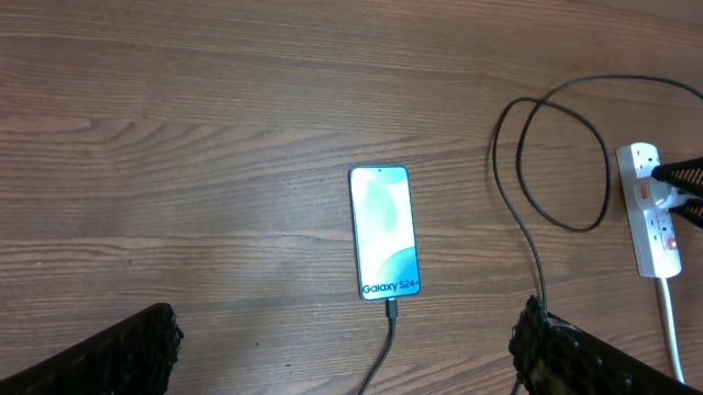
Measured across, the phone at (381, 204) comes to 0.073 metres.
